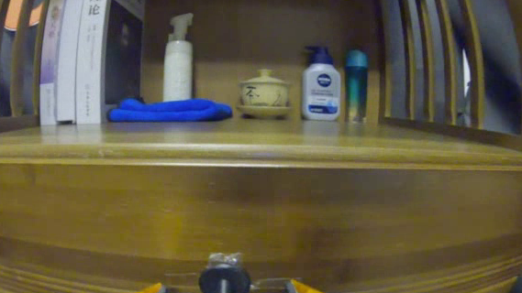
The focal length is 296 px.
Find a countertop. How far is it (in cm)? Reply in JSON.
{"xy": [232, 144], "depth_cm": 14.4}
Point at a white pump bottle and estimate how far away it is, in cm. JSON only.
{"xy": [178, 62], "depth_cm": 41.1}
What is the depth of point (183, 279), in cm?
14.6
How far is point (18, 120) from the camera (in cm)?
28.5
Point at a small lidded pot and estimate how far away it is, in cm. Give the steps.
Pixel: (264, 91)
Edges: (239, 93), (289, 93)
Span in the image = 289 − 239 = 50 px
Physical span ≈ 7.1 cm
Distance from the camera = focal length × physical span ÷ span in the image = 296 × 7.1 ÷ 50 = 42.0 cm
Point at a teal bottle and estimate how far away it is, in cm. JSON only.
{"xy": [356, 83], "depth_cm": 44.4}
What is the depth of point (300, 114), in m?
0.471
